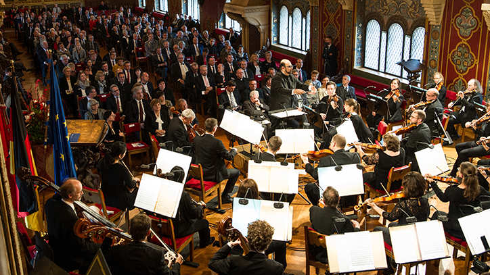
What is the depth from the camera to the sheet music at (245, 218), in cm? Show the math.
Edges: (245, 198), (245, 236)
Actual span across the view ≈ 35.1 cm
Span in the image = 236 − 198 = 38 px
Focal length ≈ 460 px
Distance from the camera = focal length × actual span / span in the image = 460 × 35.1 / 38 = 424.9 cm
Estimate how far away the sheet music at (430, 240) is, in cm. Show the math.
Edges: (428, 221), (436, 258)
Actual span across the view ≈ 32.9 cm
Span in the image = √((436 − 428)² + (258 − 221)²) = 38 px
Distance from the camera = focal length × actual span / span in the image = 460 × 32.9 / 38 = 398.3 cm
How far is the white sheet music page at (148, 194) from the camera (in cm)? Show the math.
Edges: (152, 175), (143, 209)
Actual span across the view ≈ 34.6 cm
Span in the image = √((152 − 143)² + (209 − 175)²) = 35 px
Distance from the camera = focal length × actual span / span in the image = 460 × 34.6 / 35 = 454.7 cm
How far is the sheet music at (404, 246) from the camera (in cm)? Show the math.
Edges: (401, 225), (408, 262)
Actual span across the view ≈ 31.6 cm
Span in the image = √((408 − 401)² + (262 − 225)²) = 38 px
Distance from the camera = focal length × actual span / span in the image = 460 × 31.6 / 38 = 382.5 cm
